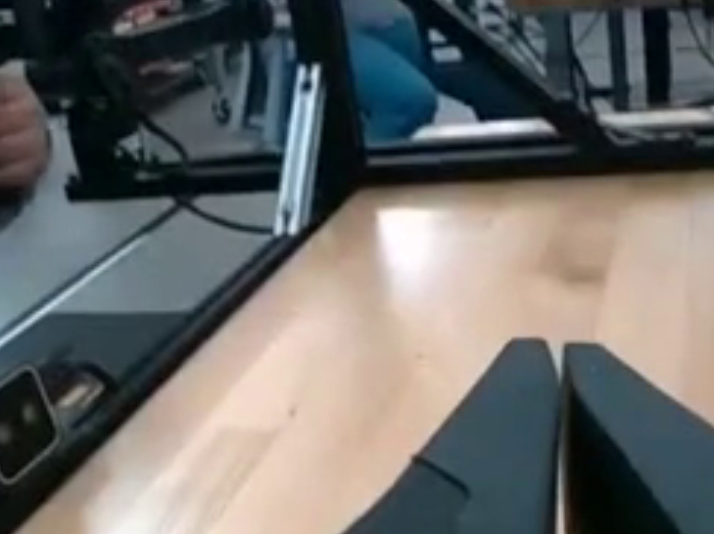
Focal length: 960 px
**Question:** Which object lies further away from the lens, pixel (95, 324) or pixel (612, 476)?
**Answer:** Pixel (95, 324)

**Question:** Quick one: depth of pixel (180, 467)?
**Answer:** ~44.6 cm

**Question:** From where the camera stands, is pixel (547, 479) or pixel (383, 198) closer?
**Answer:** Pixel (547, 479)

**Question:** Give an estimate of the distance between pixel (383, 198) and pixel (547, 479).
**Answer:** ~67.9 cm

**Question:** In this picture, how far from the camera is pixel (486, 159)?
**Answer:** ~75.0 cm

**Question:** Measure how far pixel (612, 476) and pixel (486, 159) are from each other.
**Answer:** ~68.4 cm

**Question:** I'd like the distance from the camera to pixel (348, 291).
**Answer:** ~59.1 cm

